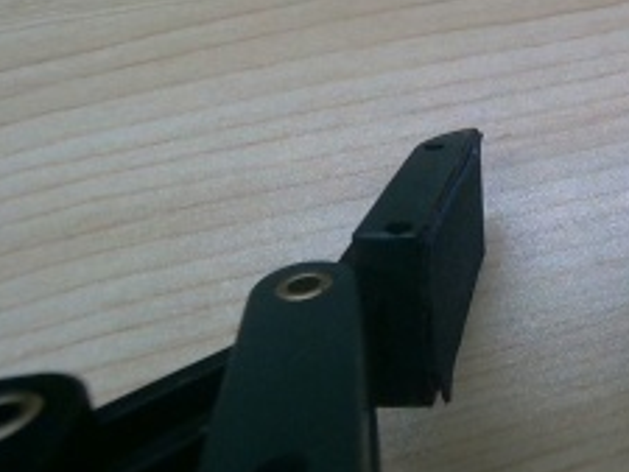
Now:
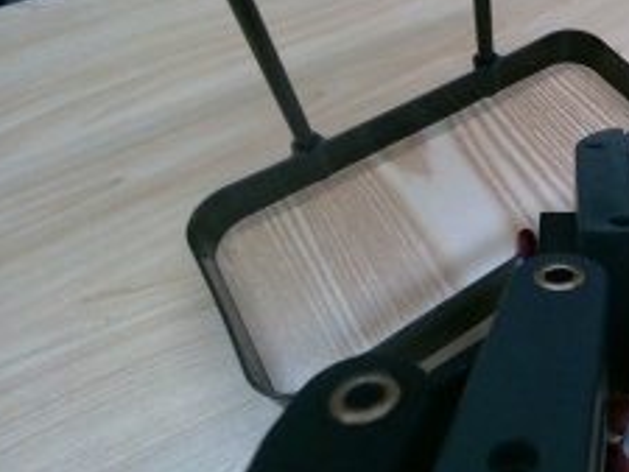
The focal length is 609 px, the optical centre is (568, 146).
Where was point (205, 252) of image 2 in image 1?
out of view
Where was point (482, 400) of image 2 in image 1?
on the gripper
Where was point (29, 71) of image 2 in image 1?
out of view
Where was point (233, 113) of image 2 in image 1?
out of view
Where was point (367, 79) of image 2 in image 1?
out of view
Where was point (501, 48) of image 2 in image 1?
out of view
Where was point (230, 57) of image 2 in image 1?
out of view
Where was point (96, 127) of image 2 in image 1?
out of view
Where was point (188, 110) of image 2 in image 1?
out of view
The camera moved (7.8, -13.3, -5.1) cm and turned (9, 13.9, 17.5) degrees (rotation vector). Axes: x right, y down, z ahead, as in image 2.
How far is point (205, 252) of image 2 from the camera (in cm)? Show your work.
Match in image 1: out of view, so can't triangulate
Depth ≈ 23.6 cm
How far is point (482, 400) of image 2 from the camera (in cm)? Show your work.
Match in image 1: it moves with the camera, so can't triangulate
Depth ≈ 5.3 cm
